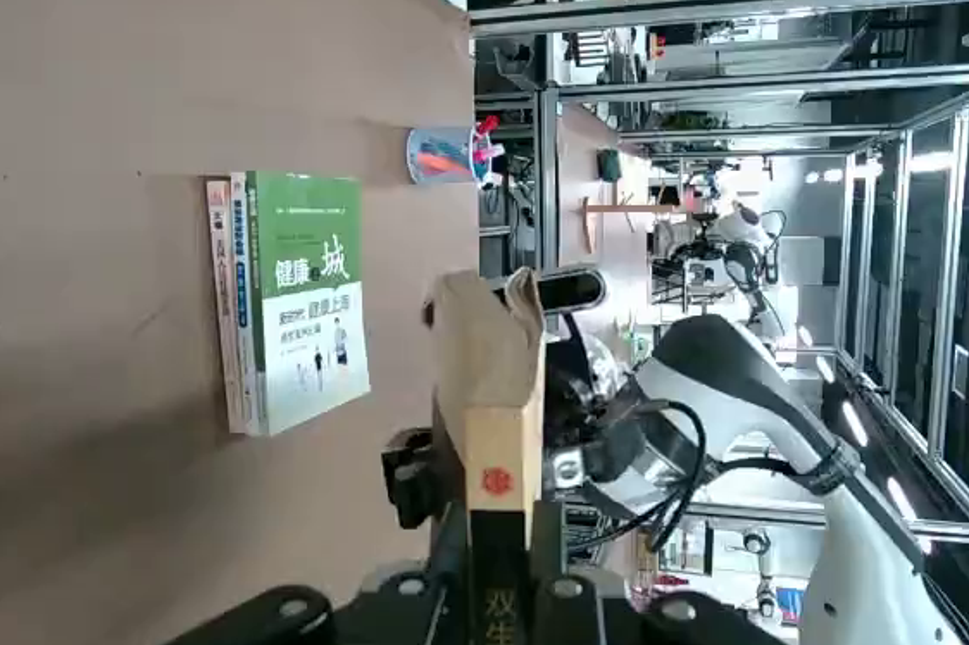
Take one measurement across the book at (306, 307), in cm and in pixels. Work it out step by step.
True size ~ 23.6 cm
Edge pixels: (300, 176), (312, 417)
Apparent size = sqrt((312 - 300)**2 + (417 - 176)**2) = 241 px
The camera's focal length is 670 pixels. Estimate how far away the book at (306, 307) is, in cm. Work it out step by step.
Depth = focal length * true size / apparent size = 670 * 23.6 / 241 = 65.6 cm
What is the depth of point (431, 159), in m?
0.970
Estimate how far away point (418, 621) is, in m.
0.100
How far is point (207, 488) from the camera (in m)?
0.591
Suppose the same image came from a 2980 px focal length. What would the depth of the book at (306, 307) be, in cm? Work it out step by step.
Depth = focal length * true size / apparent size = 2980 * 23.6 / 241 = 291.8 cm
